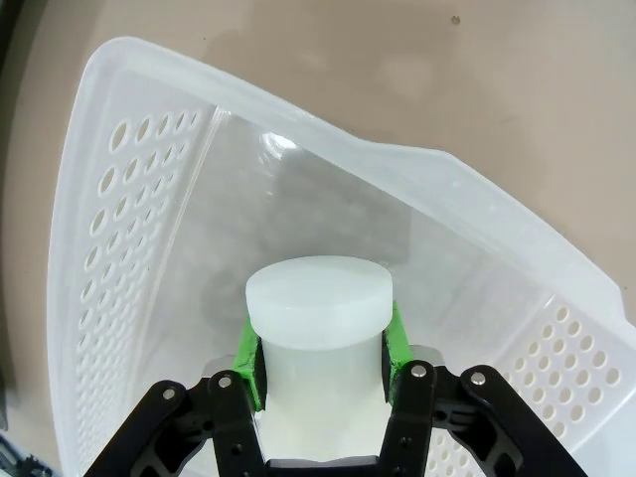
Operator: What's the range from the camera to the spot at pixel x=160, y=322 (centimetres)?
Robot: 16.8 cm, roughly.
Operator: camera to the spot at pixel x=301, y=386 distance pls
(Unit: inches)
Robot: About 4.7 in from the camera.
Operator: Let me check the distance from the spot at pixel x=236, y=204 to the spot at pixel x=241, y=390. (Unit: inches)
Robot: roughly 2.9 in
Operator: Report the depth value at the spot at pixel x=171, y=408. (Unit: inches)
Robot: The spot at pixel x=171, y=408 sits about 3.5 in away.
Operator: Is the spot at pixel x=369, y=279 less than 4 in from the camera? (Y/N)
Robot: N
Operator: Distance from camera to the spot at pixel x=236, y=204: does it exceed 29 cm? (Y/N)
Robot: N
